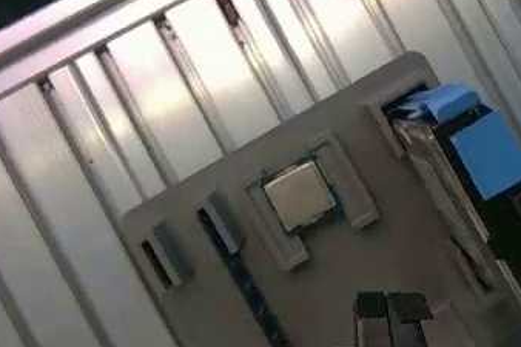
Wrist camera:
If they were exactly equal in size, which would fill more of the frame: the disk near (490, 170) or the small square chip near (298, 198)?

the disk

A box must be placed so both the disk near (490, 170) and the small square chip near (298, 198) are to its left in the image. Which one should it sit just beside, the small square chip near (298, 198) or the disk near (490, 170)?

the disk

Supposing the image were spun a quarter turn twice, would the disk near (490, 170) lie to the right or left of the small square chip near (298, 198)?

left

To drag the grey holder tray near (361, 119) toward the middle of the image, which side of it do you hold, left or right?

left

